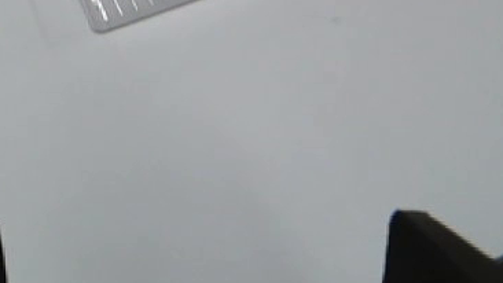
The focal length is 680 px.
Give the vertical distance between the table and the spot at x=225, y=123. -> About 0.0 cm
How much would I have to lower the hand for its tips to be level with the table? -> About 23.8 cm
